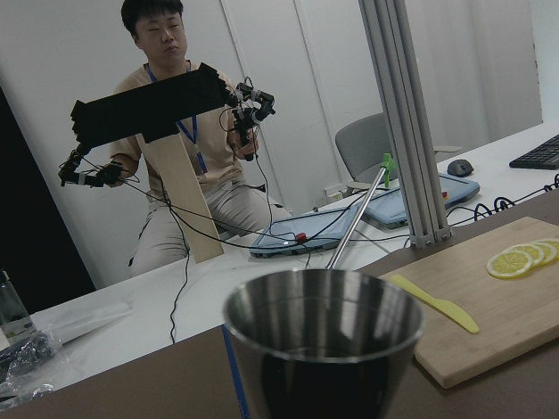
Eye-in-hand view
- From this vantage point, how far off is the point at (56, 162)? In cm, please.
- Looks like 228.6 centimeters.
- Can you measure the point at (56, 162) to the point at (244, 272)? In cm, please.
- Best guess: 168.0 centimeters.
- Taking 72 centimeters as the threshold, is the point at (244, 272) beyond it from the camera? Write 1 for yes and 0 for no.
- 1
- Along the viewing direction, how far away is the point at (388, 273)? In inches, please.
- Looks like 26.0 inches.
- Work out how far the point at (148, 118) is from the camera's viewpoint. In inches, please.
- It's 45.6 inches away.
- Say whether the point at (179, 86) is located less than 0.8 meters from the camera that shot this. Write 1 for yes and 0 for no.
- 0
